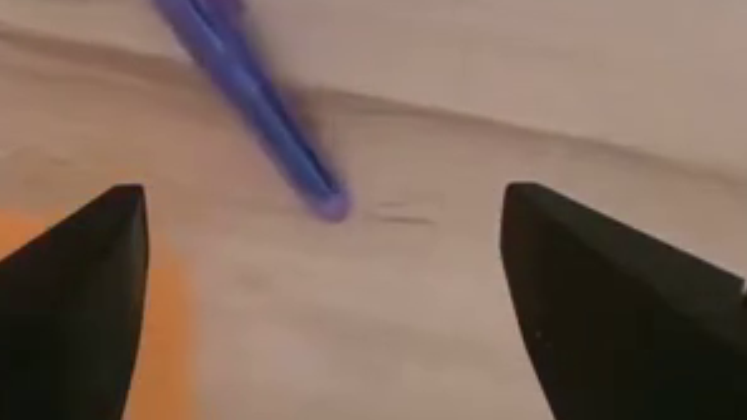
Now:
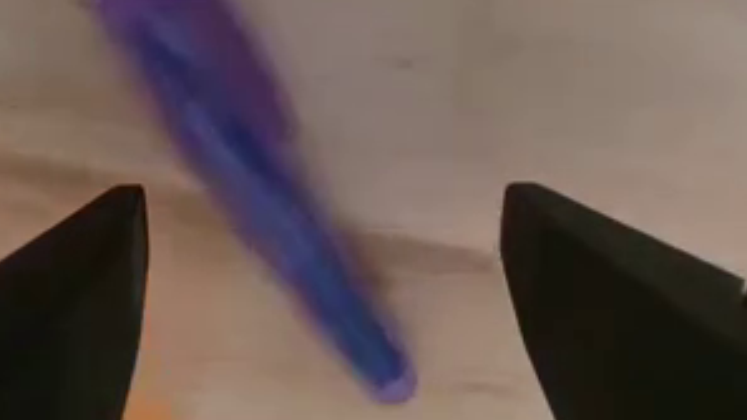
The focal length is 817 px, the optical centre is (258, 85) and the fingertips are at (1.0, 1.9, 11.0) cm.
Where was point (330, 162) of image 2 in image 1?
[276, 29]
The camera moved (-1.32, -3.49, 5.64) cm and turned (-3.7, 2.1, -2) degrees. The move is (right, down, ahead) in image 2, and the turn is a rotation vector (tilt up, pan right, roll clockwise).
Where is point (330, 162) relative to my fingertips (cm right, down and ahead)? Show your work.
In image 1: (276, 29)
Lens distortion: small
Corrected for the turn = (276, 29) rotated by (3.7, -2.1, 2) degrees = (249, -24)
Disparity in y = -24 - 162 = -186 px
Pixels from centre = -24 - 85 = -109 px
Depth = (focal length × move down - pixels from centre × move ahead) / disparity = (817 × (-3.49) - (-109) × 5.64) / (-186) = (-2851.33 - (-614.76)) / (-186) = -2236.57 / (-186) = 12.0 cm
Right of the camera = (x - centre x) × depth / focal length = (330 - 258) × 12.0 / 817 = 1.1 cm
Down from the camera = (y - centre y) × depth / focal length = (162 - 85) × 12.0 / 817 = 1.1 cm
From the fingertips = (right, down, depth) - fingertips = (1.1, 1.1, 12.0) - (1.0, 1.9, 11.0) = (0.1, -0.8, 1.0) cm
Between the fingers? maybe
